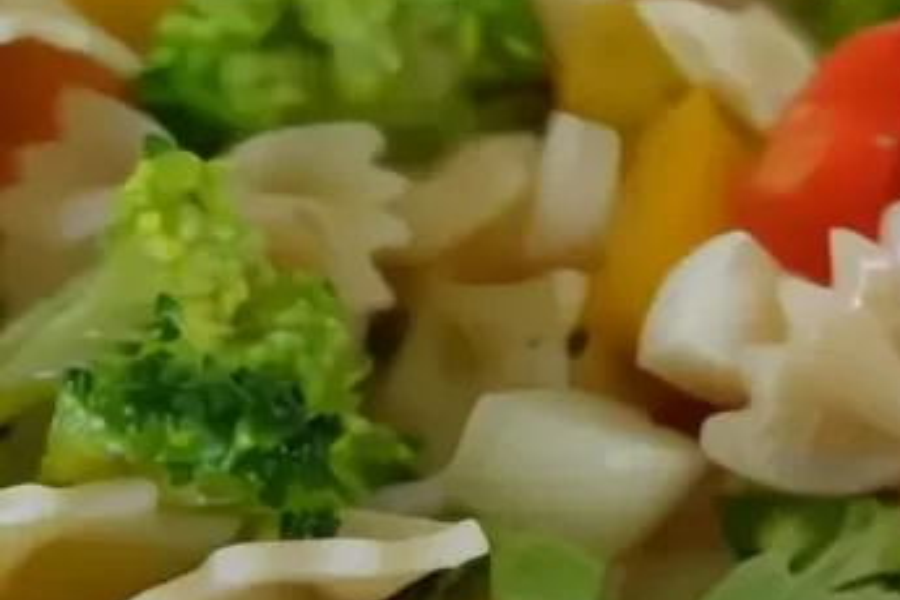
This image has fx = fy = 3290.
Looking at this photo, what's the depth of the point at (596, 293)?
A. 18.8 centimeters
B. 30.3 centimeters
B.
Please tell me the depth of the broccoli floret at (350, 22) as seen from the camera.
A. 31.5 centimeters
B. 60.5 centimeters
A.
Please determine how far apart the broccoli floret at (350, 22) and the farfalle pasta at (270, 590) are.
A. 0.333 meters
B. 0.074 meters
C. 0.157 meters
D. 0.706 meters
B.
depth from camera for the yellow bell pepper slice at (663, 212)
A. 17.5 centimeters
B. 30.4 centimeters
B.
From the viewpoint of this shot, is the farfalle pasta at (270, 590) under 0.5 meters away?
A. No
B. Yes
B.
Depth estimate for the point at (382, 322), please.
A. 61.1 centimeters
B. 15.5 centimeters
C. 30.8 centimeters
C.
